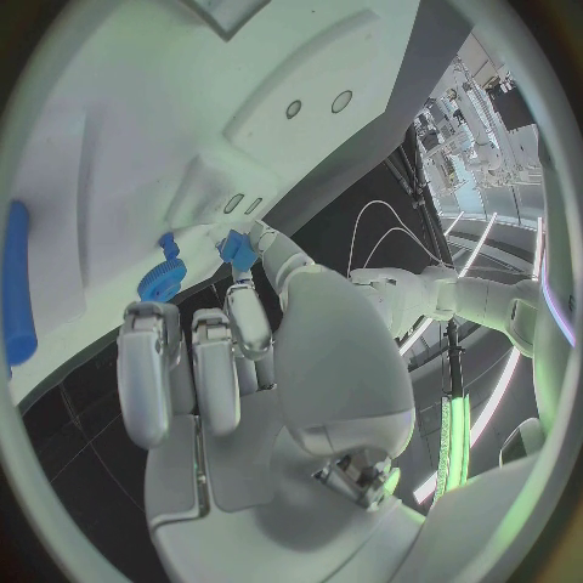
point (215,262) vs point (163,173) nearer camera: point (163,173)
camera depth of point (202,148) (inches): 3.0
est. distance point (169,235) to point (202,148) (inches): 2.8
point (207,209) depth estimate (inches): 4.8
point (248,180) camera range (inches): 5.1
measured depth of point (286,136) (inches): 4.1
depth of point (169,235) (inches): 4.6
